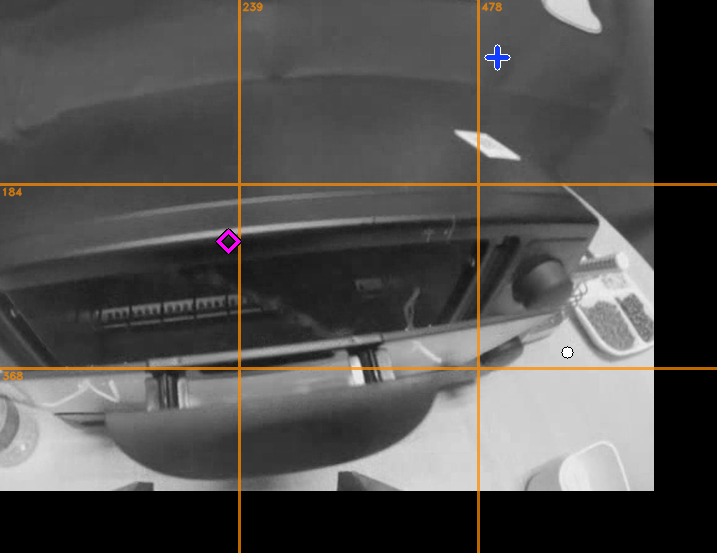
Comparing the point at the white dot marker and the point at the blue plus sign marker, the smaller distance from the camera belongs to the point at the white dot marker.
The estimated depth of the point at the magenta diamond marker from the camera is 136 millimetres.
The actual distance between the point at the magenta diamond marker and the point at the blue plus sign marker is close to 624 millimetres.
